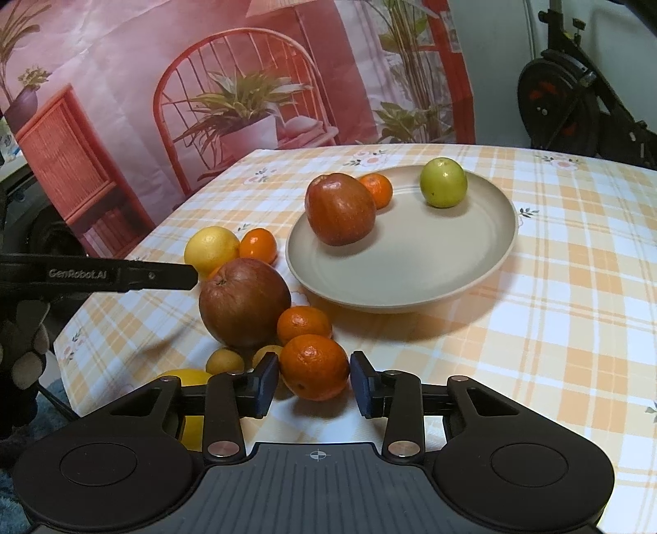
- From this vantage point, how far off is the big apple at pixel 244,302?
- 0.196 m.
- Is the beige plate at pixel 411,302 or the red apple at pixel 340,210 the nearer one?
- Closer: the beige plate
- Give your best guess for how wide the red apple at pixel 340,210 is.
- Something like 0.060 m.
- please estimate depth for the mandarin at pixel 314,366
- About 0.133 m.
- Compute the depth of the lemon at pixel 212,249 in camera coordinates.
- Its depth is about 0.277 m.
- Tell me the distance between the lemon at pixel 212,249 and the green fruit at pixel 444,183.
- About 0.220 m.
